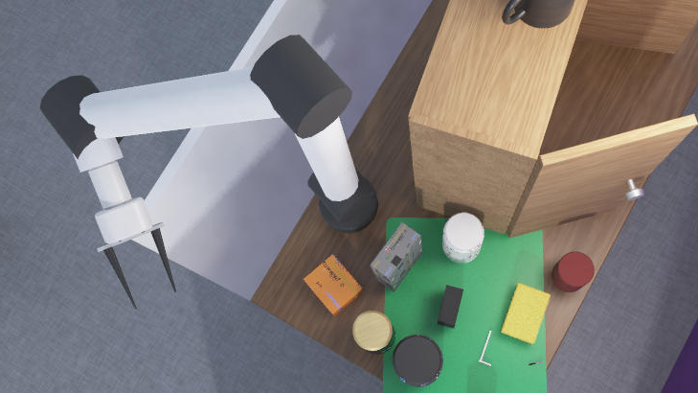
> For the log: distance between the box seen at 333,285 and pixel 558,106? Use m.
0.54
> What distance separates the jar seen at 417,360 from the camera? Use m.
1.28
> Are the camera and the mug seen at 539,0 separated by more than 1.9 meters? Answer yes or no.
No
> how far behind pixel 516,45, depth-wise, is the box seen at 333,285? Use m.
0.39
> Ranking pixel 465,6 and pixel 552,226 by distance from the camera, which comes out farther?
pixel 552,226
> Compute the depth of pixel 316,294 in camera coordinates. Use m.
1.41
